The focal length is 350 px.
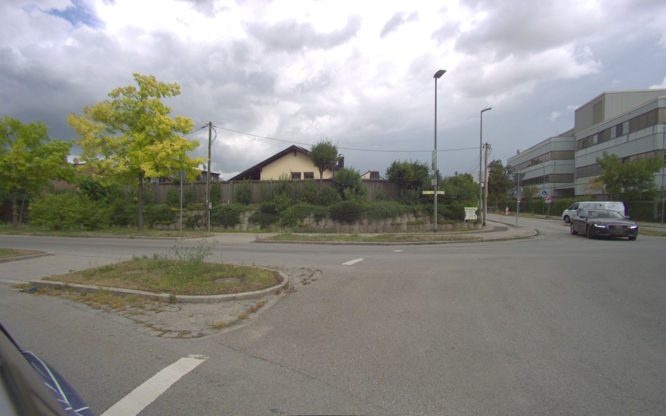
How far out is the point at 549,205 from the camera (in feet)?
152

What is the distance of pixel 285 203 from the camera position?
67.8 ft

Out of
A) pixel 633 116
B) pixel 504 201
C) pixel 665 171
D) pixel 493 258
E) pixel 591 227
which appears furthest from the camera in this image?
pixel 504 201

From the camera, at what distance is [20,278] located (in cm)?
666

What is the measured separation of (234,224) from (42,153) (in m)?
11.0

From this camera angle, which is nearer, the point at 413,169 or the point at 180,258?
the point at 180,258

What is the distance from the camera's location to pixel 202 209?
75.7 ft

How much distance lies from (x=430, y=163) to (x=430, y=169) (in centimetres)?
358

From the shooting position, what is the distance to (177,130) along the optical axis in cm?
1587

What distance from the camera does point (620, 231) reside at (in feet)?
51.2

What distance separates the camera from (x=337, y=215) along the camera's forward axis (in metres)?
19.1

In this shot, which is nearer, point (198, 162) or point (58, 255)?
point (58, 255)

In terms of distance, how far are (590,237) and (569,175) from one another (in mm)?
62118

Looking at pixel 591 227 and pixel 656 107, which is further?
pixel 656 107

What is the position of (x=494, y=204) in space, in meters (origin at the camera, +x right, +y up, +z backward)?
(34.59, 0.55, -71.83)

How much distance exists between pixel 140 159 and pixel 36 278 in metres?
9.66

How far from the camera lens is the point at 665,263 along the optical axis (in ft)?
27.2

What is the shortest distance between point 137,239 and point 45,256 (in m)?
5.27

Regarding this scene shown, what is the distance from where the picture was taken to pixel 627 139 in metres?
42.2

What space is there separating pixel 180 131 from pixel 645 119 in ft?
160

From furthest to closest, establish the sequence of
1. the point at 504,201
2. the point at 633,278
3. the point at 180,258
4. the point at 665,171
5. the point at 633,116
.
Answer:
the point at 504,201
the point at 633,116
the point at 665,171
the point at 180,258
the point at 633,278

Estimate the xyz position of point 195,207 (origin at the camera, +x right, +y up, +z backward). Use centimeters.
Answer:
(-860, -7, -2239)

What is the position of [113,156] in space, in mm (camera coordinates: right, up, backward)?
(-9405, 2147, -15217)
